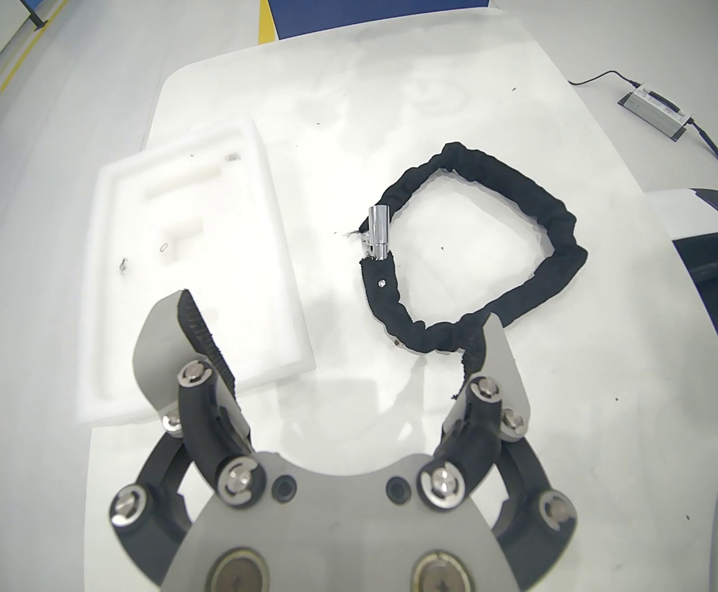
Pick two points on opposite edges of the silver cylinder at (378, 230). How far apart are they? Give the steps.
Actual span: about 4.9 cm
Opposite edges: (378, 205), (378, 259)
Span in pixels = 259 - 205 = 54 px
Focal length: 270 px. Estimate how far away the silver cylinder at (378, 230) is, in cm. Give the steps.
Distance from the camera = focal length * actual span / span in pixels = 270 * 4.9 / 54 = 24.5 cm
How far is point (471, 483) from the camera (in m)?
0.063
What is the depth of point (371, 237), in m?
0.246
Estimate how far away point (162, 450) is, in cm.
7.8
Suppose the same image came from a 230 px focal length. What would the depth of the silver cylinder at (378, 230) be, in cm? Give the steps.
Distance from the camera = focal length * actual span / span in pixels = 230 * 4.9 / 54 = 20.9 cm
